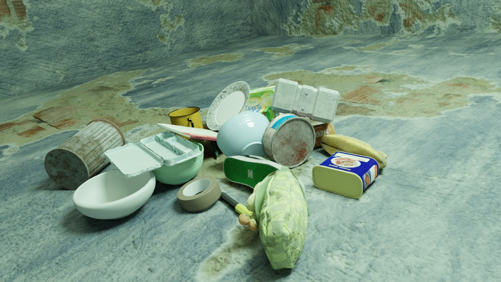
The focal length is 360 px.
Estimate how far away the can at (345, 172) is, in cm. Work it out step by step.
Endpoints: (311, 174), (378, 174)
Actual size ≈ 14.5 cm
Size in pixels = 378 − 311 = 67 px
Distance = focal length × actual size ÷ size in pixels = 360 × 14.5 ÷ 67 = 77.9 cm
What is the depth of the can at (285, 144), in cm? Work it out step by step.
Endpoints: (290, 113), (290, 168)
Actual size ≈ 13.6 cm
Size in pixels = 168 − 113 = 55 px
Distance = focal length × actual size ÷ size in pixels = 360 × 13.6 ÷ 55 = 89.0 cm
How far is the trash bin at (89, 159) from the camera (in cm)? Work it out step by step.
Endpoints: (50, 178), (119, 128)
Actual size ≈ 23.9 cm
Size in pixels = √((119 − 50)² + (178 − 128)²) = 85 px
Distance = focal length × actual size ÷ size in pixels = 360 × 23.9 ÷ 85 = 101.2 cm
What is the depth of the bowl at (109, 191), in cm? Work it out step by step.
Endpoints: (73, 194), (152, 194)
Actual size ≈ 17.7 cm
Size in pixels = 152 − 73 = 79 px
Distance = focal length × actual size ÷ size in pixels = 360 × 17.7 ÷ 79 = 80.7 cm
